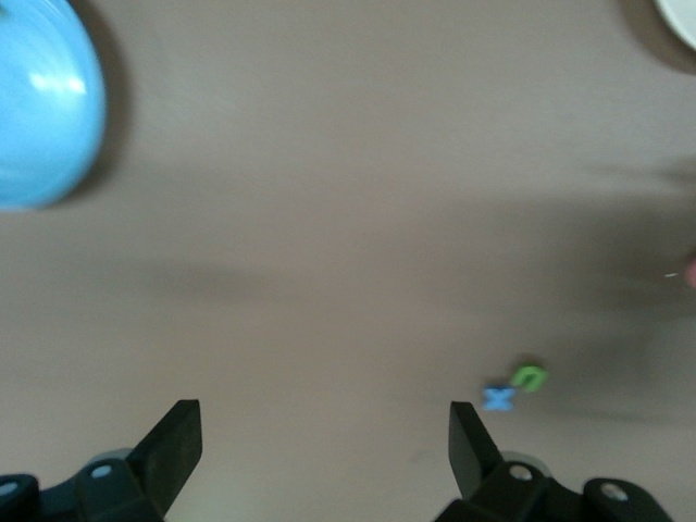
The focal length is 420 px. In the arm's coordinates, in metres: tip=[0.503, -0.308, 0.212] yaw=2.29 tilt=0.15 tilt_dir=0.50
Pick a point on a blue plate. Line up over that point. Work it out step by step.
Blue plate: pixel (51, 81)
Where the gripper would land: (347, 277)
Offset right in the image ≈ -0.237 m
Offset up in the image ≈ 0.171 m
Image right, in the arm's axes = (cos(yaw), sin(yaw)) = (cos(2.29), sin(2.29)) = (-0.659, 0.752)
Image up, in the arm's axes = (-sin(yaw), cos(yaw)) = (-0.752, -0.659)
Move = offset right × image right + offset up × image up = -0.237 × (-0.659, 0.752) + 0.171 × (-0.752, -0.659) = (0.028, -0.291) m
Target = tip + move = (0.503, -0.308) + (0.028, -0.291) = (0.531, -0.599) m
Length of the move = √(0.028² + (-0.291)²) = 0.292 m
Lined up before the move (within 0.02 m)? 0.292 ≥ 0.02, so no
